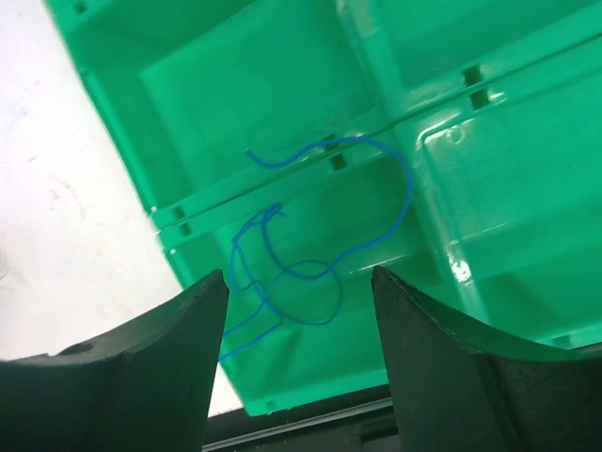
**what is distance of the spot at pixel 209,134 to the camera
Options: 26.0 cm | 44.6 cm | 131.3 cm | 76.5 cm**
26.0 cm

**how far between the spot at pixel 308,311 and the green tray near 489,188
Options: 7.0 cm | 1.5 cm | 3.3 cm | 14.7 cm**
14.7 cm

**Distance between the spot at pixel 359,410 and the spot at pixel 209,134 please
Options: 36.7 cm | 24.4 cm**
24.4 cm

